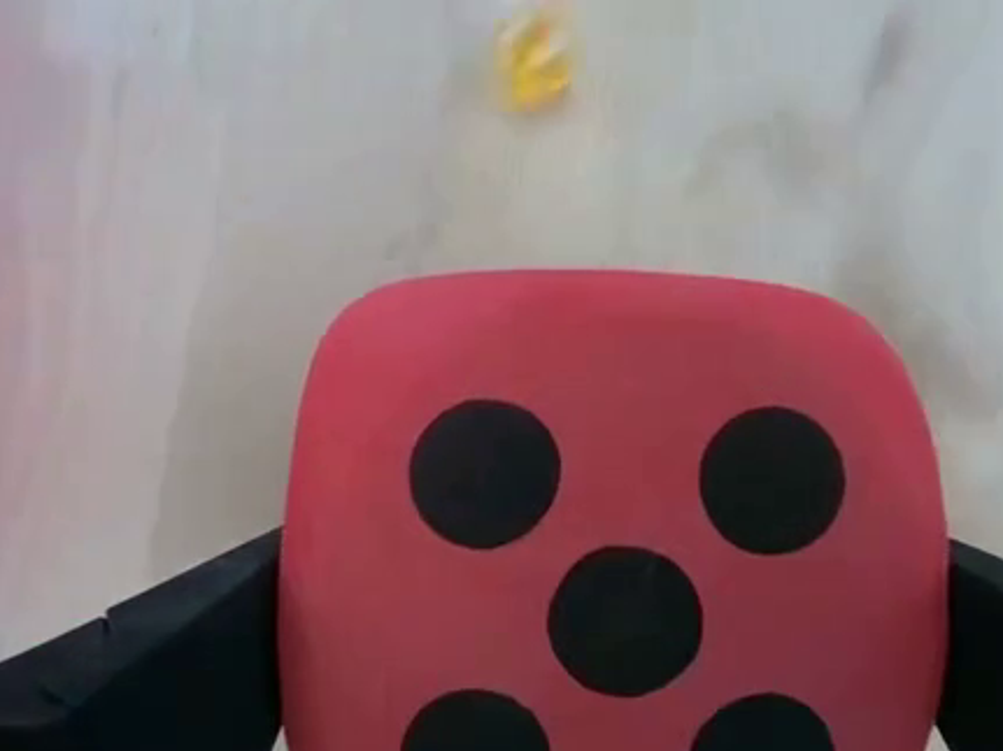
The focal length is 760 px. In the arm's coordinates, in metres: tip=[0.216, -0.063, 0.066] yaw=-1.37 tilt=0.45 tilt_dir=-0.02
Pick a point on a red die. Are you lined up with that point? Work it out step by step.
Red die: pixel (617, 608)
Spot straight below the gripper: (587, 556)
Gap right in the picture: about -0.001 m
Gap up in the picture: about -0.004 m
Picture right, in the arm's axes = (cos(yaw), sin(yaw)) = (cos(-1.37), sin(-1.37)) = (0.199, -0.980)
Picture up, in the arm's axes = (-sin(yaw), cos(yaw)) = (0.980, 0.199)
Move = gap right * picture right + gap up * picture up = -0.001 * (0.199, -0.980) + (-0.004) * (0.980, 0.199) = (-0.004, 0.000) m
Goal = tip + move = (0.216, -0.063) + (-0.004, 0.000) = (0.212, -0.063) m
Distance to move = sqrt((-0.004)^2 + 0.000^2) = 0.004 m
Lined up (within 0.02 m)? 0.004 < 0.02, so yes
